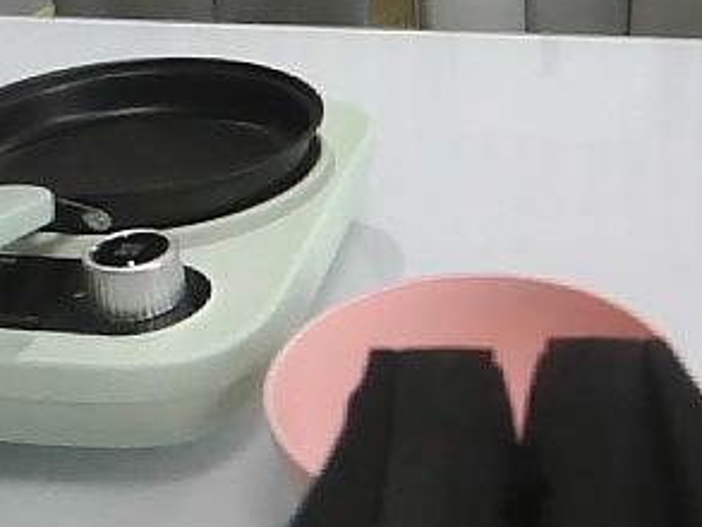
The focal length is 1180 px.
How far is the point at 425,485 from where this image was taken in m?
0.09

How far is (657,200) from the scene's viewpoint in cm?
62.3

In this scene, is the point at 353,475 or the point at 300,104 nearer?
the point at 353,475

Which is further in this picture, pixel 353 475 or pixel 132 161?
pixel 132 161

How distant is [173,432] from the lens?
413 mm

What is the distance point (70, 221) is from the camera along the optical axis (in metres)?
0.47

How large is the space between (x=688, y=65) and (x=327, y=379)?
0.51 m

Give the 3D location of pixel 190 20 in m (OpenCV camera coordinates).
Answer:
(-0.248, -0.375, 1.834)

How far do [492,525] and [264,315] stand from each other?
1.100 ft

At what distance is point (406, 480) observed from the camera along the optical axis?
9.2 cm

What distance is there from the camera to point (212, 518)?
0.42 m

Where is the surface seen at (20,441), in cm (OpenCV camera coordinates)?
(-11.9, 6.3, 46.3)

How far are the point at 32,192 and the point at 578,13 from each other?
39.16 inches

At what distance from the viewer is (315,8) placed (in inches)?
69.90

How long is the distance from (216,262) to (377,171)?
0.23 m

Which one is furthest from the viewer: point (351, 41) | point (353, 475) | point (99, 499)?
point (351, 41)

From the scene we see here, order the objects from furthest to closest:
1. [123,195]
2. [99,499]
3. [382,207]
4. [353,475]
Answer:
[382,207], [123,195], [99,499], [353,475]

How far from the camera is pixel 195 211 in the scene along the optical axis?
478 millimetres

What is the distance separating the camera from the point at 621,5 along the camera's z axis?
4.320 ft

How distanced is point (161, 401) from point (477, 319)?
0.11 m

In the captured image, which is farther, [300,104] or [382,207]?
[382,207]

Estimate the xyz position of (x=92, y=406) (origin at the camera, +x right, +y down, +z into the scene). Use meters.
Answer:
(-0.082, 0.045, 0.405)

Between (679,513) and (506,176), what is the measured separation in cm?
57.9
